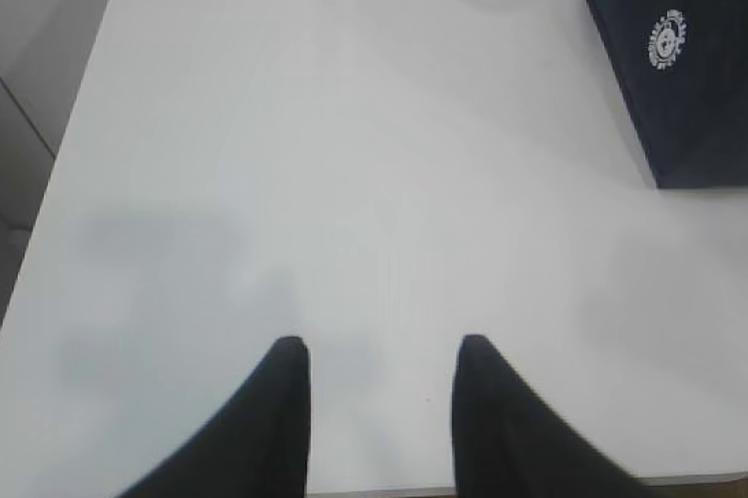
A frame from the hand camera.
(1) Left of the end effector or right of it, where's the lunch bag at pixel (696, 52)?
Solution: With the gripper as reference, the lunch bag at pixel (696, 52) sits to the right.
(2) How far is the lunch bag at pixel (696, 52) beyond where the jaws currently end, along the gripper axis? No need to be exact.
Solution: The remaining forward travel before the fingers are even with the lunch bag at pixel (696, 52) is 11 in.
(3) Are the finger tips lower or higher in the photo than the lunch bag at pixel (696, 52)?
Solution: In the photo, the finger tips appear lower than the lunch bag at pixel (696, 52).
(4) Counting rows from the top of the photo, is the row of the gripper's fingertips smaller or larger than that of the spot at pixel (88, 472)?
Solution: The row number is smaller for the gripper's fingertips.
